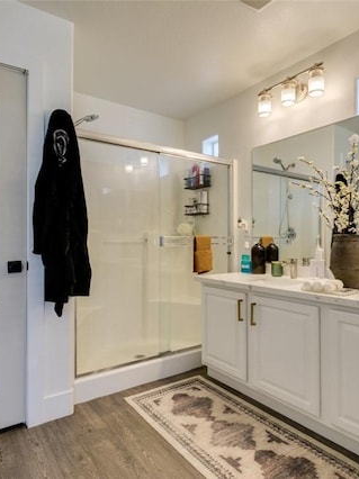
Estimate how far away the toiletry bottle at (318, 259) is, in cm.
218.4
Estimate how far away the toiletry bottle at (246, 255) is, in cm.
276.0
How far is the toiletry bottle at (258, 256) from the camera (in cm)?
266.8
